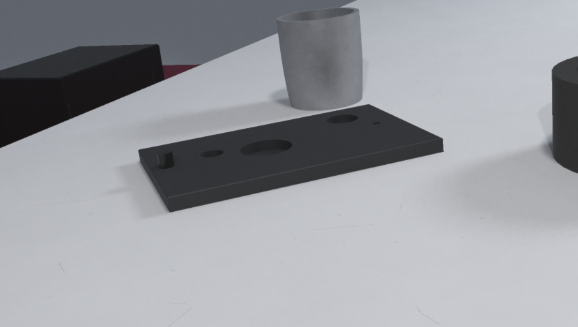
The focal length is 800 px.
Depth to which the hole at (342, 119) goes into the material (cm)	0.5
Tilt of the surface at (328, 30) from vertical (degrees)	0
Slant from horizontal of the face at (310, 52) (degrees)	89
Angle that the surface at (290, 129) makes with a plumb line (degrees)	90
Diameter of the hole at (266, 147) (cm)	3.3
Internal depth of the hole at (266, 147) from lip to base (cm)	0.7
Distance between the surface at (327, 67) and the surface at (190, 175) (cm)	17.3
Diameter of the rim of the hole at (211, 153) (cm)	1.5
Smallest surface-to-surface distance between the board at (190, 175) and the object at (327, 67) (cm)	3.4
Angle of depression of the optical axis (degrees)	18
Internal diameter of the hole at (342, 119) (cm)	2.1
